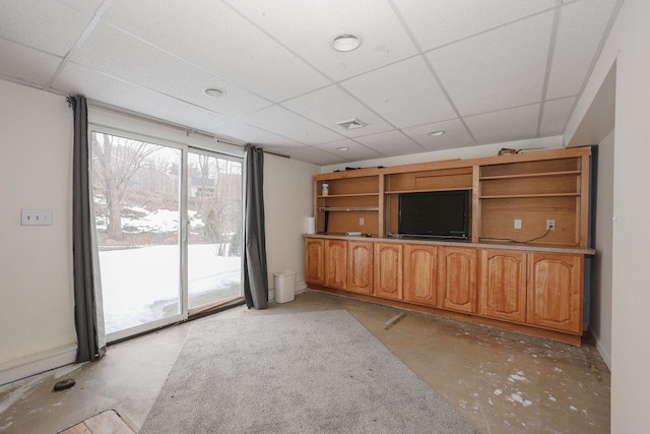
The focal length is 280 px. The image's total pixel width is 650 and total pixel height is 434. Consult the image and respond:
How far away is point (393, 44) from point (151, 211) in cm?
301

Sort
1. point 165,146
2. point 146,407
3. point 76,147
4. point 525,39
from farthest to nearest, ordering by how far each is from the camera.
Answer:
1. point 165,146
2. point 76,147
3. point 146,407
4. point 525,39

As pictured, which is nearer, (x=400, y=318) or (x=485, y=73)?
(x=485, y=73)

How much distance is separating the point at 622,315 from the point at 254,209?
3.68 metres

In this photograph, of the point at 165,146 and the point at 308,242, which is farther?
the point at 308,242

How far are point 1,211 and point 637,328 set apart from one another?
12.9ft

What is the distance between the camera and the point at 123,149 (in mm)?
2945

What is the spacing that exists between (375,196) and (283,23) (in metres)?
3.61

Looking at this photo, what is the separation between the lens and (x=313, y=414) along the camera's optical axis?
1.84 m

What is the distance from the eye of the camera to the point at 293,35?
1.58 meters

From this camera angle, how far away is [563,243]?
3318 mm

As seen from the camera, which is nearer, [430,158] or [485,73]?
[485,73]

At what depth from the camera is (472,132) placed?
3.34 metres

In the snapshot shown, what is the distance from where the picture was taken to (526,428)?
1.72m

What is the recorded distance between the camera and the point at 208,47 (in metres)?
1.70

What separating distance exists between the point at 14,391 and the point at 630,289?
3.83 meters

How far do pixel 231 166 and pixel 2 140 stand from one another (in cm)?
222

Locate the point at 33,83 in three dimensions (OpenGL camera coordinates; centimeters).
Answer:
(-236, 107, -222)

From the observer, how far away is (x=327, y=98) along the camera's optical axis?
7.91 feet

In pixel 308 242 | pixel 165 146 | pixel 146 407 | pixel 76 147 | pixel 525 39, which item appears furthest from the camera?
pixel 308 242

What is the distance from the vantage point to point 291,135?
139 inches

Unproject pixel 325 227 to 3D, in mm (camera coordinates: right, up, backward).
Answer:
(10, -199, -5395)

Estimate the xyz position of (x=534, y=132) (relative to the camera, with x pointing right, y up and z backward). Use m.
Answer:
(2.53, 1.01, -3.31)
